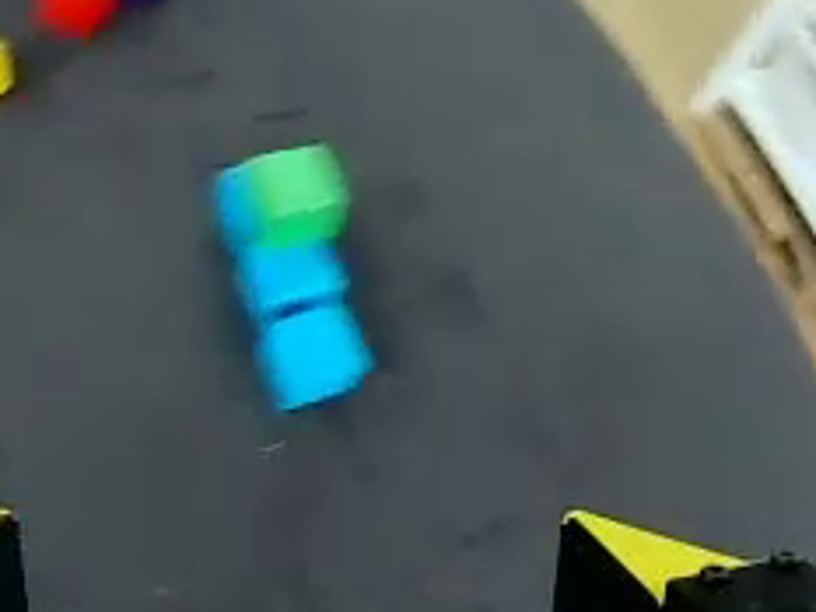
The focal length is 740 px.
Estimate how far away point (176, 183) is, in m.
0.356
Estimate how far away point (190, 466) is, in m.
0.294
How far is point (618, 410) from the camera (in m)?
0.343
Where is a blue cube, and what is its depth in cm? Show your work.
Pixel: (313, 358)
Endpoints: (295, 313), (329, 397)
Size in pixels = sqrt((329 - 295)^2 + (397 - 313)^2) = 91 px
Real size ≈ 3.7 cm
Depth = focal length * real size / size in pixels = 740 * 3.7 / 91 = 30.1 cm
